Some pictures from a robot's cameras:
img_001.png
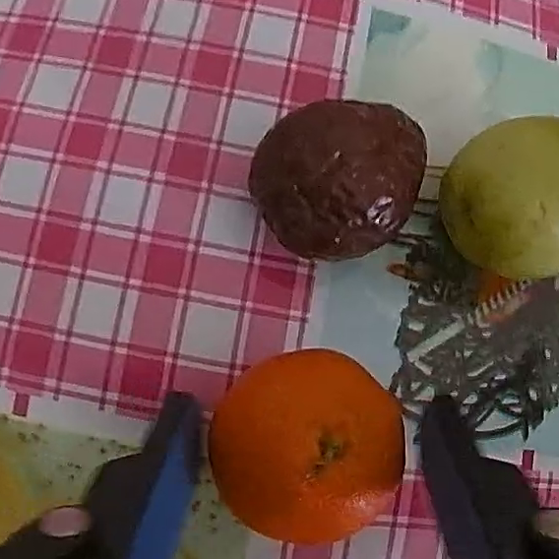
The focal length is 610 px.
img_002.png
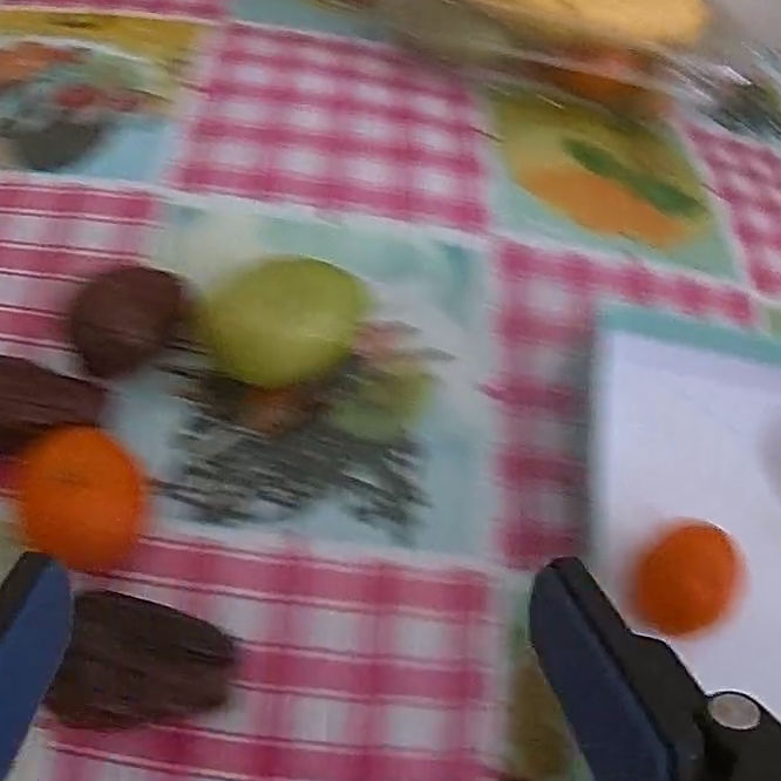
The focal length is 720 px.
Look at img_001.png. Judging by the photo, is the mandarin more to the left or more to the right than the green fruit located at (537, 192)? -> Left.
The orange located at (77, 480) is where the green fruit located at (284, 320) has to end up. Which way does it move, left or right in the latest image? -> Left.
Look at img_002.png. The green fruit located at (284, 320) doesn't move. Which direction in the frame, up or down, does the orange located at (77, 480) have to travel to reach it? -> Up.
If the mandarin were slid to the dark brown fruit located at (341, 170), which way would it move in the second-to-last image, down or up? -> Up.
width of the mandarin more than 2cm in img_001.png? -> Yes.
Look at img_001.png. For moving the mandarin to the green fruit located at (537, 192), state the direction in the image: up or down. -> Up.
